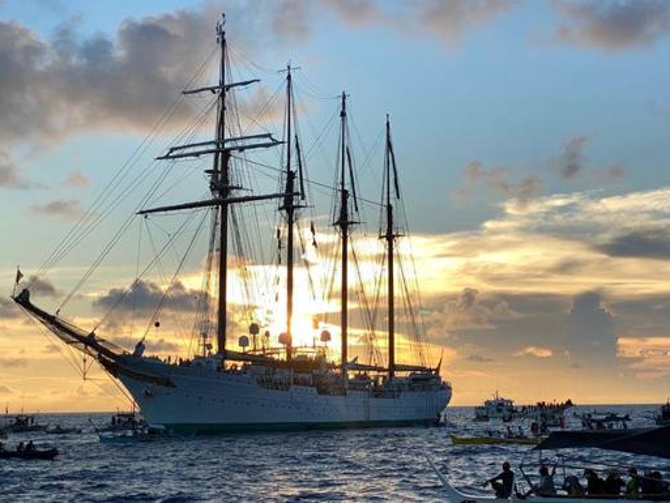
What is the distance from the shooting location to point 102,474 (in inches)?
2368

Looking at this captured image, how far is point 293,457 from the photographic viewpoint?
6946 centimetres

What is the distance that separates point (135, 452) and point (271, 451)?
11819mm

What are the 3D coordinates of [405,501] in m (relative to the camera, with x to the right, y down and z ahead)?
(3.38, 11.96, 44.67)

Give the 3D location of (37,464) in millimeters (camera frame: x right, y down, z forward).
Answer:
(-22899, 16371, 71834)

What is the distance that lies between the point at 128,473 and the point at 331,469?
1303cm

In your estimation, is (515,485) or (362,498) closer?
(515,485)

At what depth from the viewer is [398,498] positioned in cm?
4576

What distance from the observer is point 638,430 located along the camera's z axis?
29.3 metres

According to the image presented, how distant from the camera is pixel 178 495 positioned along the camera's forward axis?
47739 millimetres

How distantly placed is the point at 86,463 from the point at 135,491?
2360cm

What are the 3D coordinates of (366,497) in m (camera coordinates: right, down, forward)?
(1.57, 12.31, 46.71)

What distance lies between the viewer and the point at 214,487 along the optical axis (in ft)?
167

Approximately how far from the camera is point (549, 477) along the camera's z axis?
29411 mm

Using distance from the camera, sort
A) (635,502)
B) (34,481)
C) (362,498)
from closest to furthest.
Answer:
1. (635,502)
2. (362,498)
3. (34,481)

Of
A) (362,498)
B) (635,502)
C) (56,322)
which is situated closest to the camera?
(635,502)

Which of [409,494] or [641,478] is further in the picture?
[409,494]

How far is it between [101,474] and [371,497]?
858 inches

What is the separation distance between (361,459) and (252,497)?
2376 centimetres

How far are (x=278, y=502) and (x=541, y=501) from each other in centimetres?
1920

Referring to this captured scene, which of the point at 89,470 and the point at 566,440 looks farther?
the point at 89,470

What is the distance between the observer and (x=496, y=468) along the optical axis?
204 feet

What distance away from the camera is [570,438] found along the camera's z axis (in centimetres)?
3012
